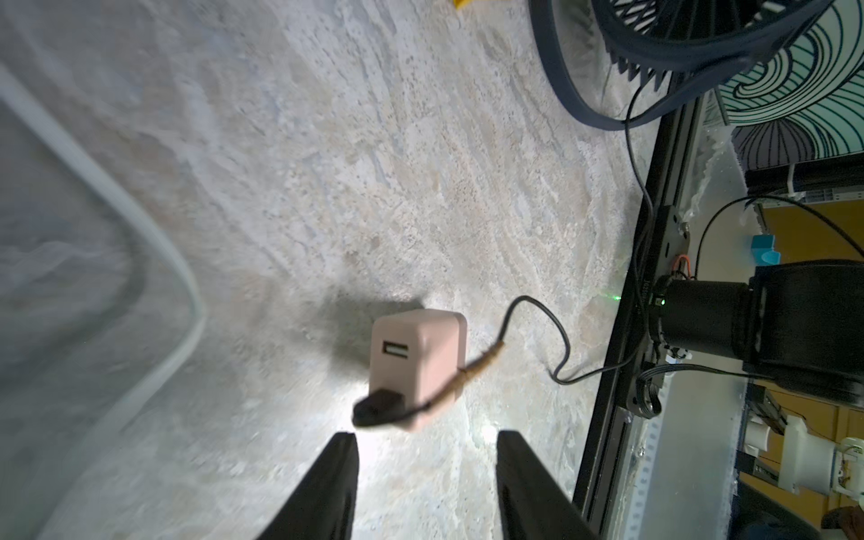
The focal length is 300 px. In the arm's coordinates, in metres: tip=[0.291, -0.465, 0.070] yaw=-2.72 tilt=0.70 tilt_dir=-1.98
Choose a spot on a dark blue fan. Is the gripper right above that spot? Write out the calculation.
Dark blue fan: at (663, 47)
Where the gripper would land: (390, 408)
Error right in the image ≈ 0.157 m
Error up in the image ≈ 0.169 m
Image right, in the arm's axes = (cos(yaw), sin(yaw)) = (cos(-2.72), sin(-2.72)) = (-0.912, -0.409)
Image up, in the arm's axes = (-sin(yaw), cos(yaw)) = (0.409, -0.912)
Move = error right · image right + error up · image up = 0.157 · (-0.912, -0.409) + 0.169 · (0.409, -0.912) = (-0.074, -0.218) m
Goal = tip + move = (0.291, -0.465) + (-0.074, -0.218) = (0.217, -0.683) m
Length of the move = √((-0.074)² + (-0.218)²) = 0.230 m
Lined up (within 0.02 m)? 0.230 ≥ 0.02, so no
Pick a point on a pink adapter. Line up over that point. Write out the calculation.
Pink adapter: at (415, 361)
Where the gripper would land: (390, 408)
Error right in the image ≈ 0.009 m
Error up in the image ≈ 0.017 m
Image right, in the arm's axes = (cos(yaw), sin(yaw)) = (cos(-2.72), sin(-2.72)) = (-0.912, -0.409)
Image up, in the arm's axes = (-sin(yaw), cos(yaw)) = (0.409, -0.912)
Move = error right · image right + error up · image up = 0.009 · (-0.912, -0.409) + 0.017 · (0.409, -0.912) = (-0.001, -0.019) m
Goal = tip + move = (0.291, -0.465) + (-0.001, -0.019) = (0.290, -0.484) m
Length of the move = √((-0.001)² + (-0.019)²) = 0.019 m
Lined up to begin with (within 0.02 m)? 0.019 < 0.02, so yes
